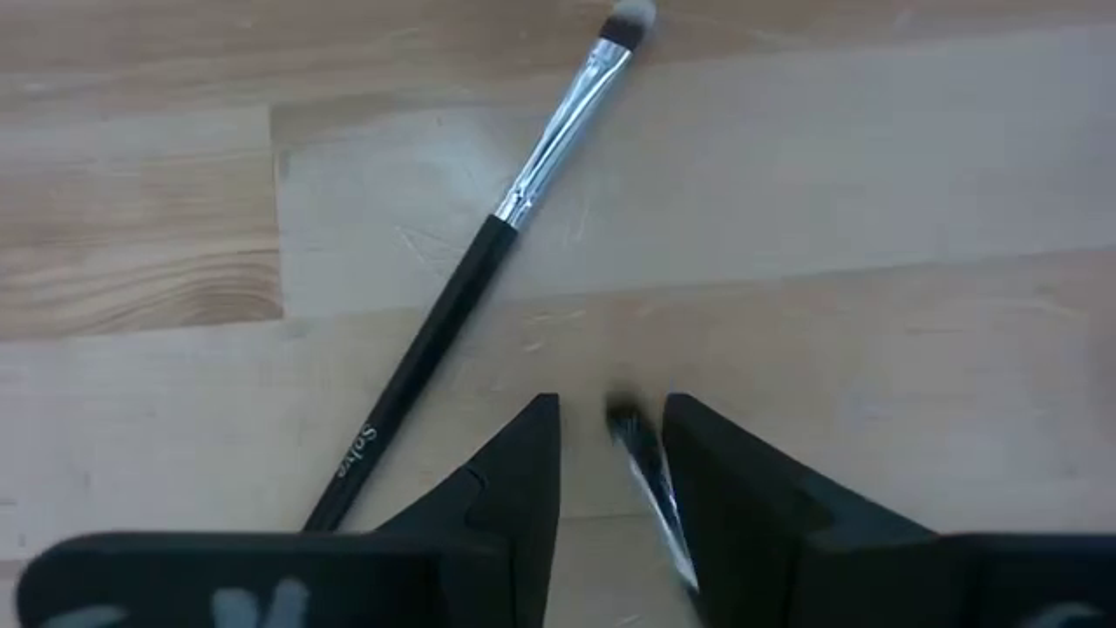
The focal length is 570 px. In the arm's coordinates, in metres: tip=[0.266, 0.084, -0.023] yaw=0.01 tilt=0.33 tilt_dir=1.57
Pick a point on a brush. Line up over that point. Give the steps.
Brush: pixel (625, 28)
Where the gripper would land: (614, 411)
Gap right in the picture ~ 0.002 m
Gap up in the picture ~ 0.072 m
Picture right, in the arm's axes = (cos(yaw), sin(yaw)) = (cos(0.01), sin(0.01)) = (1.000, 0.010)
Picture up, in the arm's axes = (-sin(yaw), cos(yaw)) = (-0.010, 1.000)
Move = gap right * picture right + gap up * picture up = 0.002 * (1.000, 0.010) + 0.072 * (-0.010, 1.000) = (0.001, 0.072) m
Goal = tip + move = (0.266, 0.084) + (0.001, 0.072) = (0.267, 0.156) m
Distance to move = sqrt(0.001**2 + 0.072**2) = 0.072 m
Lined up before the move (within 0.02 m)? 0.072 >= 0.02, so no
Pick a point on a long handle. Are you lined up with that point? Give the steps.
Long handle: pixel (494, 241)
Where the gripper would land: (614, 411)
Gap right in the picture ~ -0.023 m
Gap up in the picture ~ 0.032 m
Picture right, in the arm's axes = (cos(yaw), sin(yaw)) = (cos(0.01), sin(0.01)) = (1.000, 0.010)
Picture up, in the arm's axes = (-sin(yaw), cos(yaw)) = (-0.010, 1.000)
Move = gap right * picture right + gap up * picture up = -0.023 * (1.000, 0.010) + 0.032 * (-0.010, 1.000) = (-0.023, 0.032) m
Goal = tip + move = (0.266, 0.084) + (-0.023, 0.032) = (0.243, 0.116) m
Distance to move = sqrt((-0.023)**2 + 0.032**2) = 0.039 m
Lined up (within 0.02 m)? 0.039 >= 0.02, so no
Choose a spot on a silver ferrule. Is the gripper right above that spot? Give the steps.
Silver ferrule: pixel (605, 60)
Where the gripper would land: (614, 411)
Gap right in the picture ~ -0.002 m
Gap up in the picture ~ 0.066 m
Picture right, in the arm's axes = (cos(yaw), sin(yaw)) = (cos(0.01), sin(0.01)) = (1.000, 0.010)
Picture up, in the arm's axes = (-sin(yaw), cos(yaw)) = (-0.010, 1.000)
Move = gap right * picture right + gap up * picture up = -0.002 * (1.000, 0.010) + 0.066 * (-0.010, 1.000) = (-0.003, 0.066) m
Goal = tip + move = (0.266, 0.084) + (-0.003, 0.066) = (0.263, 0.150) m
Distance to move = sqrt((-0.003)**2 + 0.066**2) = 0.066 m
Lined up (within 0.02 m)? 0.066 >= 0.02, so no
